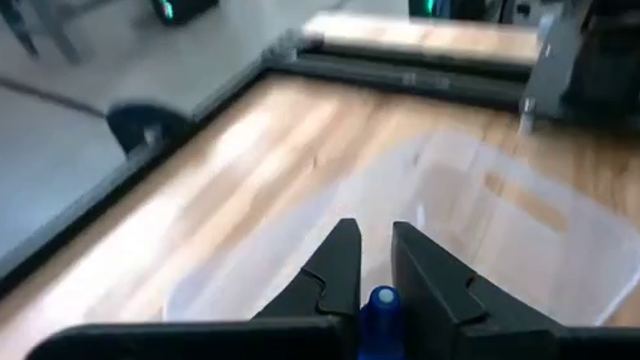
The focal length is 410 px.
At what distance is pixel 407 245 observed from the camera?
0.09 meters

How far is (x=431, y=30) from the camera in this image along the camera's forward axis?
550 millimetres

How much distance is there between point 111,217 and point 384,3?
117.83 inches

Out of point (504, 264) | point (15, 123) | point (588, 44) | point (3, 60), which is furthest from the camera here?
point (3, 60)

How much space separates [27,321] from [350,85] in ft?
1.23

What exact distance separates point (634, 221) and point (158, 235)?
1.220 feet

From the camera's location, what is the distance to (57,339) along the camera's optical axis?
3.7 cm

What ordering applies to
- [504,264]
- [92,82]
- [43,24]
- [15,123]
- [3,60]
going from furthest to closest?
[3,60] > [43,24] > [92,82] > [15,123] > [504,264]

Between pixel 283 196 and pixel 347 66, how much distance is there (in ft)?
0.69

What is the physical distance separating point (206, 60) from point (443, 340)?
2894 millimetres

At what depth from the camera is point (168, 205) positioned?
0.39m

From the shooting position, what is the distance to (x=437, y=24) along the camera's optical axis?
0.56 meters

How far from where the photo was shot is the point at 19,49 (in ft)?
11.29

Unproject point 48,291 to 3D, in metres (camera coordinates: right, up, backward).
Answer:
(-0.211, -0.087, -0.334)

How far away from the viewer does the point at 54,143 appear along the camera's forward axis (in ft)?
7.31

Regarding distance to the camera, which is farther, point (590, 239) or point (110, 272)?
point (110, 272)

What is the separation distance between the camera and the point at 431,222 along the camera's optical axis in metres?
0.31

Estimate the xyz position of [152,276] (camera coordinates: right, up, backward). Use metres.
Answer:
(-0.129, -0.074, -0.325)

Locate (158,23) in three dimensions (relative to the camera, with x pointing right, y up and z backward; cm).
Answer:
(-132.3, 128.8, -341.9)

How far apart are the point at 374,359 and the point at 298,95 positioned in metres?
0.43

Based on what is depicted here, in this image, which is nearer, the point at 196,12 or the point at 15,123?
the point at 15,123

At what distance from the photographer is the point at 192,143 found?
454 mm

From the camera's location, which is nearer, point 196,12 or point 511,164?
point 511,164
